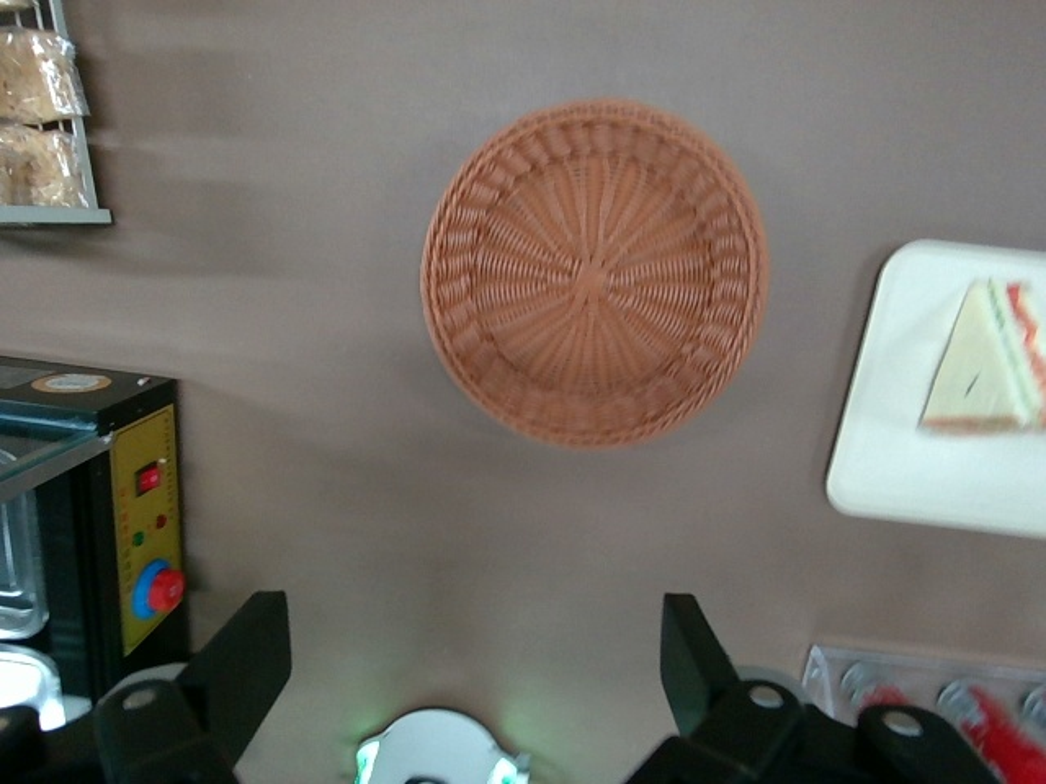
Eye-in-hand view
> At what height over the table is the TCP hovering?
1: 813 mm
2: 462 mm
2
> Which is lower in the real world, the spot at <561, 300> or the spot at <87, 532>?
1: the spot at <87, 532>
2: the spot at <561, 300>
2
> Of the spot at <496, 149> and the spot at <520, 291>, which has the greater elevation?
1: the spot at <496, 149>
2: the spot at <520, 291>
1
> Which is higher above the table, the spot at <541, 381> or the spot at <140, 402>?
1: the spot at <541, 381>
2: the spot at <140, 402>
2
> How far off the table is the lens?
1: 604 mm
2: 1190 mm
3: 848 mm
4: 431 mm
1
